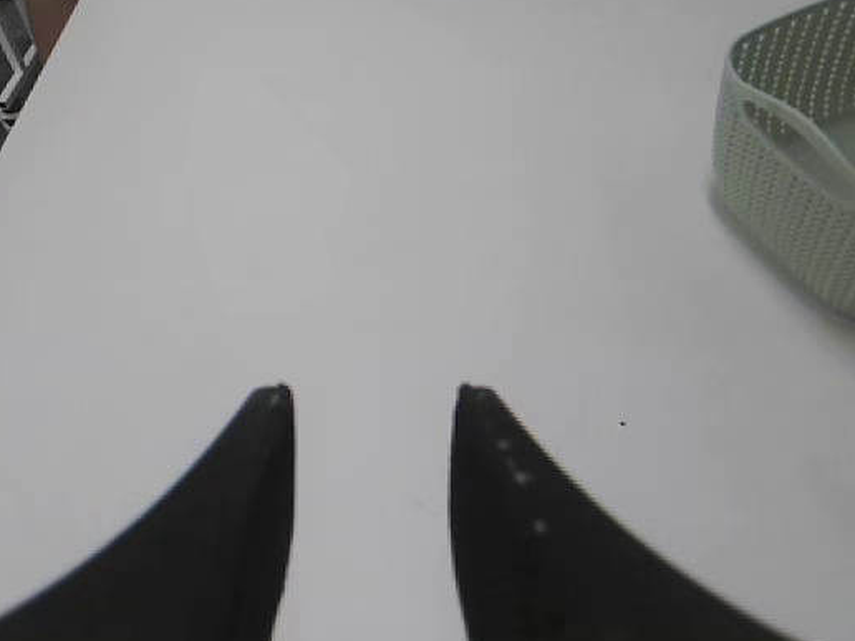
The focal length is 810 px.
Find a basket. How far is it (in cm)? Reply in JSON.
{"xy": [801, 171], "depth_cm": 36.1}
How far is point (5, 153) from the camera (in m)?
0.53
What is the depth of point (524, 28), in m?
0.57
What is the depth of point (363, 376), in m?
0.39
